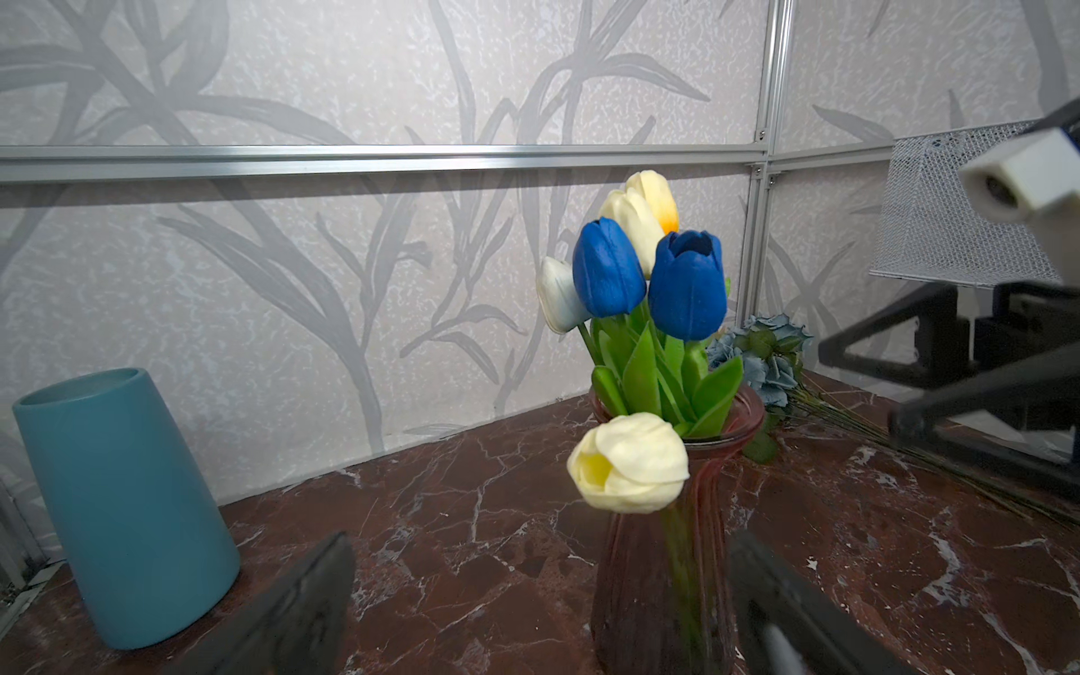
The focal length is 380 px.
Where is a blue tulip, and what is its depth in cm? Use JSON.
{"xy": [609, 279], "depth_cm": 16.7}
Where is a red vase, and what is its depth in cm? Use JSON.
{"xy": [661, 624], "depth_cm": 24.1}
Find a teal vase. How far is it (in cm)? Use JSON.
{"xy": [129, 502], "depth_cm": 30.1}
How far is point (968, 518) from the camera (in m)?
0.402
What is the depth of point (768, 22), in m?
0.722
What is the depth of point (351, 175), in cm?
50.0
